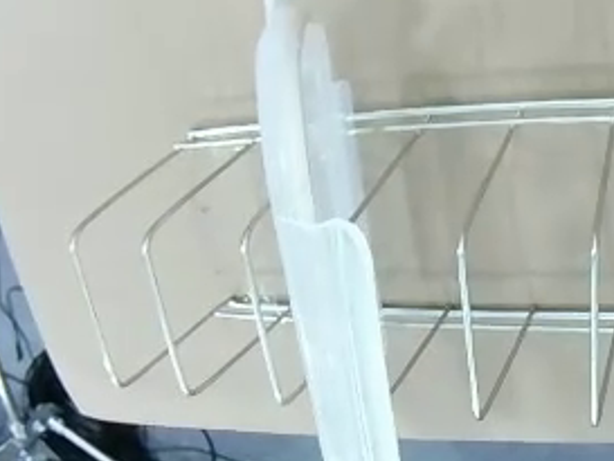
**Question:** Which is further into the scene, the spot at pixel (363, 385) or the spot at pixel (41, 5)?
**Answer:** the spot at pixel (41, 5)

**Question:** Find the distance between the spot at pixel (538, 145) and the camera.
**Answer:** 30.6 cm

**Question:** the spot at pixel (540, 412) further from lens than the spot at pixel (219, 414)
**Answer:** no

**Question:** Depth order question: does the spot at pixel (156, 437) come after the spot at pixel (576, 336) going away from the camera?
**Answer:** yes

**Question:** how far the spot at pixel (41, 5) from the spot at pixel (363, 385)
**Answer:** 28.0 cm

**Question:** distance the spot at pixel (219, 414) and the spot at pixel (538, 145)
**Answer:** 23.4 cm

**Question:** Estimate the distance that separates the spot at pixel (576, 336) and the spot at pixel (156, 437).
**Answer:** 164.9 cm

